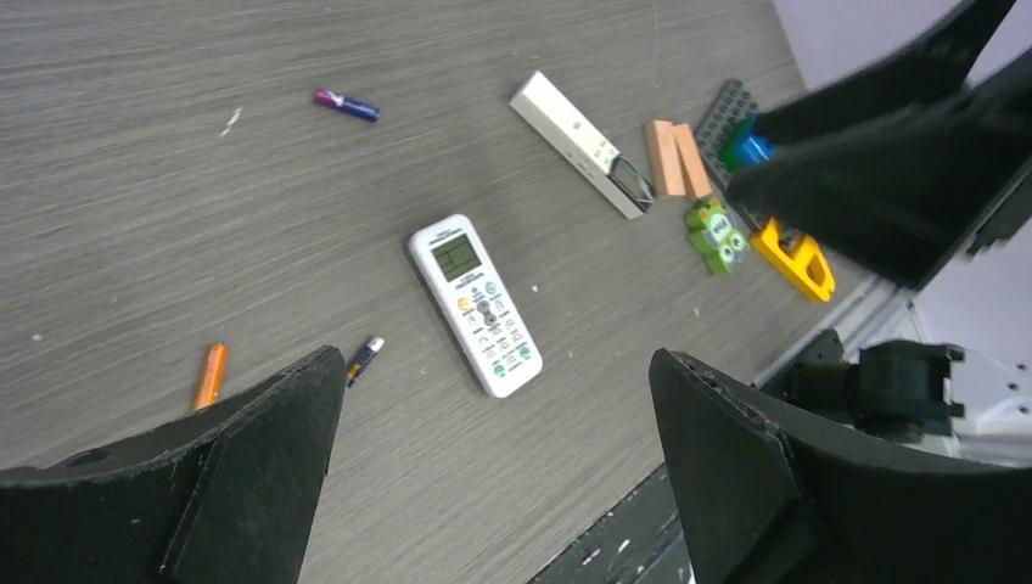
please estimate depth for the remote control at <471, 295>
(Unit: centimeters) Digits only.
37.2
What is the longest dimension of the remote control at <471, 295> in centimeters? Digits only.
13.0
